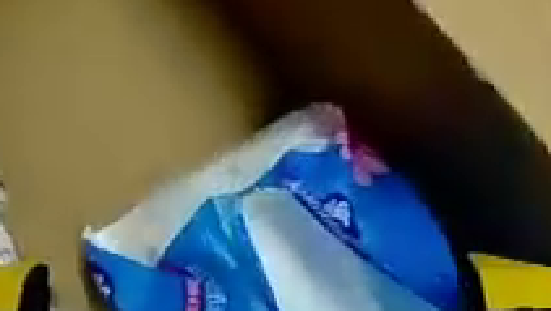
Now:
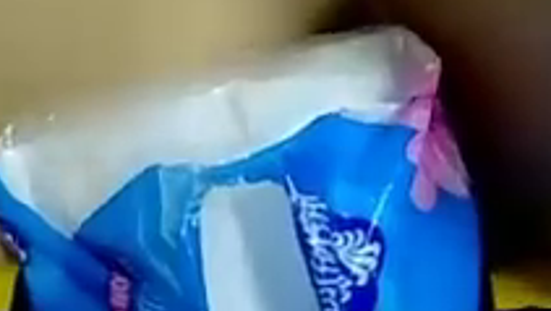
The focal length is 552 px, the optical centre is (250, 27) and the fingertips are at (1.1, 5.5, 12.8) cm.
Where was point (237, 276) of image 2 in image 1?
[270, 231]
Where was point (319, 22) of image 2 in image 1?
[261, 120]
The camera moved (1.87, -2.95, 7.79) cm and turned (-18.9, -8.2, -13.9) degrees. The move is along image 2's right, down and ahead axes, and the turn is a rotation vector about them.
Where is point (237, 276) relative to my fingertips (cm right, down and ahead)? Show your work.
Same point in image 1: (270, 231)
Lens distortion: large, but it mostly cancels out here
Without the rotation = (270, 231) rotated by (18.9, 8.2, 13.9) degrees = (320, 51)
Shift in y = 51 - 276 = -225 px
Pixels from centre = 51 - 27 = 24 px
Depth = (focal length * move down - pixels from centre * move ahead) / shift = (552 * (-2.95) - 24 * 7.79) / (-225) = (-1628.4 - 186.96) / (-225) = -1815.36 / (-225) = 8.1 cm
Right of the camera ~ -0.2 cm
Down from the camera ~ 3.9 cm
From the fingertips = (right, down, depth) - fingertips = (-0.2, 3.9, 8.1) - (1.1, 5.5, 12.8) = (-1.3, -1.6, -4.7) cm
Between the fingers? maybe
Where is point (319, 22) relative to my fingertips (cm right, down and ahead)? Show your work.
Same point in image 1: (261, 120)
Lens distortion: small
Without the rotation = (261, 120) rotated by (18.9, 8.2, 13.9) degrees = (340, -53)
Shift in y = -53 - 22 = -75 px
Pixels from centre = -53 - 27 = -80 px
Depth = (focal length * move down - pixels from centre * move ahead) / shift = (552 * (-2.95) - (-80) * 7.79) / (-75) = (-1628.4 - (-623.2)) / (-75) = -1005.2 / (-75) = 13.4 cm
Right of the camera = (x - centre x) * depth / focal length = (319 - 250) * 13.4 / 552 = 1.7 cm
Down from the camera = (y - centre y) * depth / focal length = (22 - 27) * 13.4 / 552 = -0.1 cm
From the fingertips = (right, down, depth) - fingertips = (1.7, -0.1, 13.4) - (1.1, 5.5, 12.8) = (0.6, -5.6, 0.6) cm
Between the fingers? no
